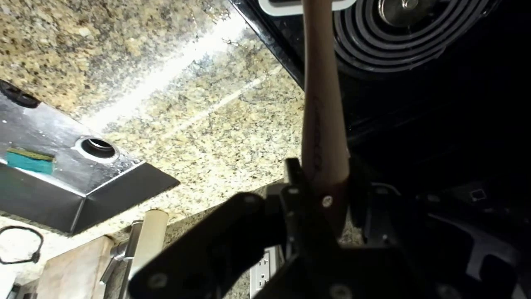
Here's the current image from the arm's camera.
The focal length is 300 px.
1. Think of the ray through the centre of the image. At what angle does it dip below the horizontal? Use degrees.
40
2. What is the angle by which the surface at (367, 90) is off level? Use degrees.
5
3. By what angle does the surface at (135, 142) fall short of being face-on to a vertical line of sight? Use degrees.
0
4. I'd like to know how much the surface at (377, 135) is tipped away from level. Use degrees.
31
